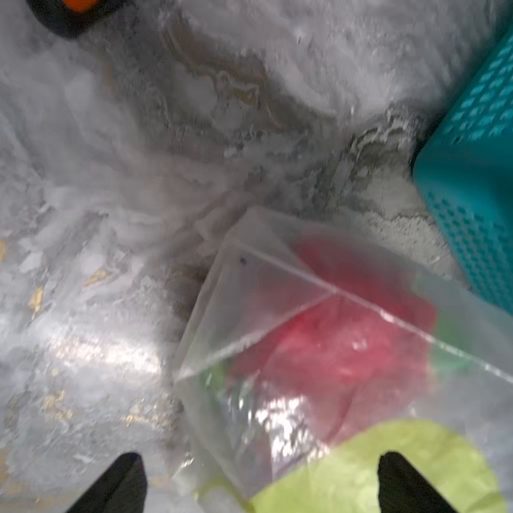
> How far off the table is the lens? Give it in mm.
179
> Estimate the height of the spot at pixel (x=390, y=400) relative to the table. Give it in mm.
106
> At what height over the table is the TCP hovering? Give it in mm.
115
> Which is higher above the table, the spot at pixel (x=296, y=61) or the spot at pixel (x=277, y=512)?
spot at pixel (x=277, y=512)
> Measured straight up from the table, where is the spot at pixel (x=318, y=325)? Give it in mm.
88
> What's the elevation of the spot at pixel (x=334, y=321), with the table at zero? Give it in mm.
90
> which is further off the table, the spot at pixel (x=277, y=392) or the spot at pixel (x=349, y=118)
spot at pixel (x=277, y=392)
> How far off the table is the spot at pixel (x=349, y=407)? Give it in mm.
101
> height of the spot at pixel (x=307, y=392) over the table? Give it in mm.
92
